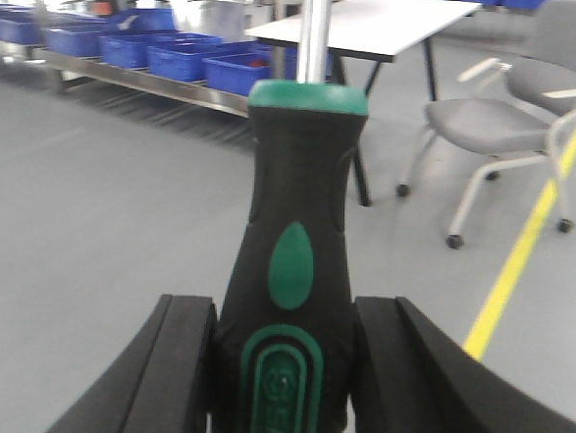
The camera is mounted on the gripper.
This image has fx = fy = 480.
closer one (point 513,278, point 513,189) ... point 513,278
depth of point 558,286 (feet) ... 6
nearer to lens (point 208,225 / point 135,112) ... point 208,225
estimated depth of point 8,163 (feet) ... 9
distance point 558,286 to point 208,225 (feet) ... 4
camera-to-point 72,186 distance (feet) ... 8
